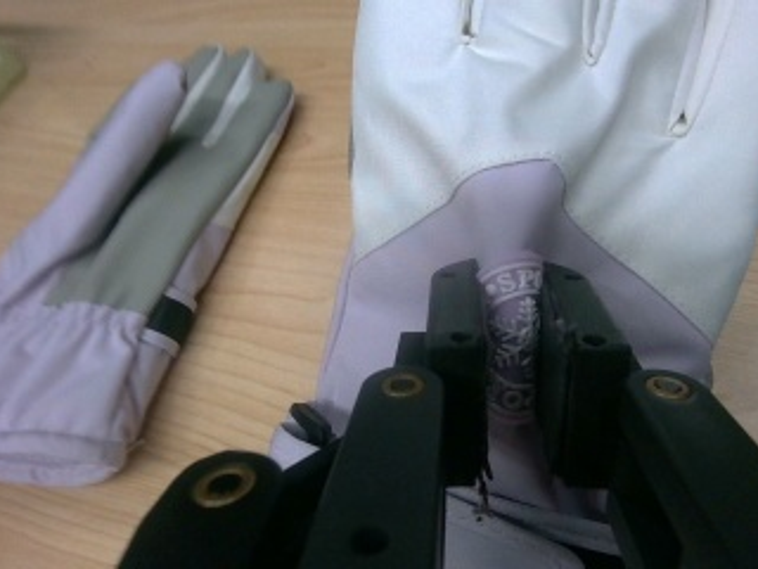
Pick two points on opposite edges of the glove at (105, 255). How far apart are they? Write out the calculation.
Real size ~ 24.8 cm
Edges: (0, 477), (203, 49)
Size in pixels = sqrt((203 - 0)**2 + (477 - 49)**2) = 474 px
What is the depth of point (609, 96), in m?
0.112
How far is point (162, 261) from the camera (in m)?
0.222
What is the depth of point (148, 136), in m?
0.238
